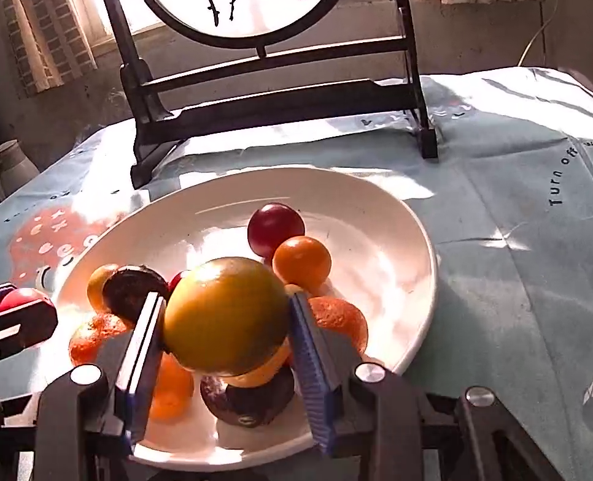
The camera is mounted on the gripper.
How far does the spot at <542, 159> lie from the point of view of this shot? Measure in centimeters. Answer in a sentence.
The z-distance from the camera to the spot at <542, 159> is 30.1 centimetres.
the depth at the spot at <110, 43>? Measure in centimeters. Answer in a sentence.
Seen from the camera, the spot at <110, 43> lies at a depth of 96.7 centimetres.
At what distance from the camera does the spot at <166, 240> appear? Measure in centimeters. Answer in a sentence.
The image puts the spot at <166, 240> at a depth of 31.0 centimetres.
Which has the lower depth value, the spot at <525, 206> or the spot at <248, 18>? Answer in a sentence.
Of the spot at <525, 206> and the spot at <248, 18>, the camera is closer to the spot at <525, 206>.
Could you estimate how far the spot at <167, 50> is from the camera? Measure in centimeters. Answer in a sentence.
The distance from the camera to the spot at <167, 50> is 97.2 centimetres.
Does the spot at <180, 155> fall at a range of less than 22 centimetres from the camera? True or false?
false
